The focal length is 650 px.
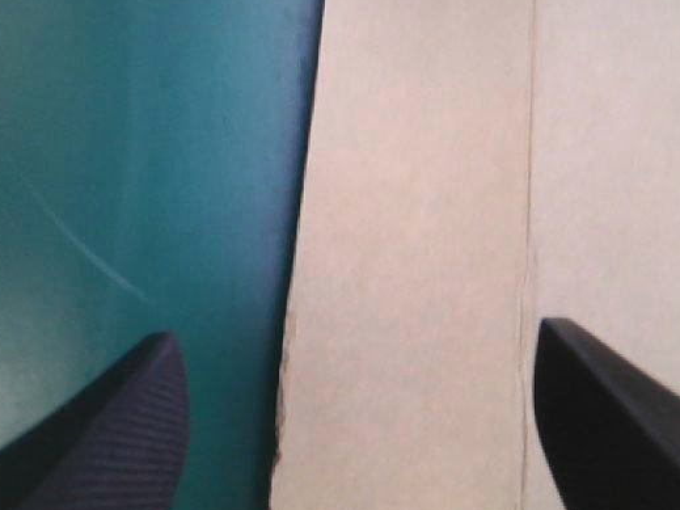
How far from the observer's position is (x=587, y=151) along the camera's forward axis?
0.809 ft

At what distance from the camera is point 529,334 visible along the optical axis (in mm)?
235

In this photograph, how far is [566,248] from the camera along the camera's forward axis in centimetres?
24.0

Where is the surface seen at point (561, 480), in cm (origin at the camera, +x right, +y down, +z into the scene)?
(3.7, 3.7, 11.1)

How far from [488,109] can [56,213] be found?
0.160 m

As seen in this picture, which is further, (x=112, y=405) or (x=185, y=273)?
(x=185, y=273)

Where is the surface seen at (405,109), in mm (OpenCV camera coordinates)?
(25, -56, 243)

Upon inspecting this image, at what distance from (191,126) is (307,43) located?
53mm

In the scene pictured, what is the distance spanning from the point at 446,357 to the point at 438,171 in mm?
68

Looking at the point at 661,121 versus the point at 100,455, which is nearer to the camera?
the point at 100,455

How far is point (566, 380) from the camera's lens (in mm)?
104

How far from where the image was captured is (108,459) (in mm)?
89

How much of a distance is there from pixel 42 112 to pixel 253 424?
12.9cm

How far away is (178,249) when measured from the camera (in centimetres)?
22.8

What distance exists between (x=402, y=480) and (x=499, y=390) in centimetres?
4.6

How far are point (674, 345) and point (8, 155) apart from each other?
0.801 feet

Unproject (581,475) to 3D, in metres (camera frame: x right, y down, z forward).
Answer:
(0.037, 0.034, 0.102)

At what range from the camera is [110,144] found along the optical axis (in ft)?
0.750

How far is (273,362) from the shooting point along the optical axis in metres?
0.229

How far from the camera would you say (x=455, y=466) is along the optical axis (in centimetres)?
23.0
